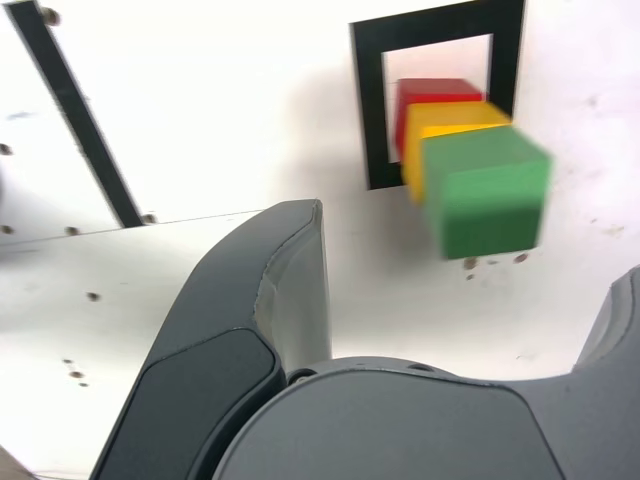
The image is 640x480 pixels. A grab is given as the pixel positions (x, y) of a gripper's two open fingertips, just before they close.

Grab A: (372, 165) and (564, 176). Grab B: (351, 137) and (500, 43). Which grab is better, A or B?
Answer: A

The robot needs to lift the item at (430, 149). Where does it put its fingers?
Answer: [[435, 255], [505, 81]]

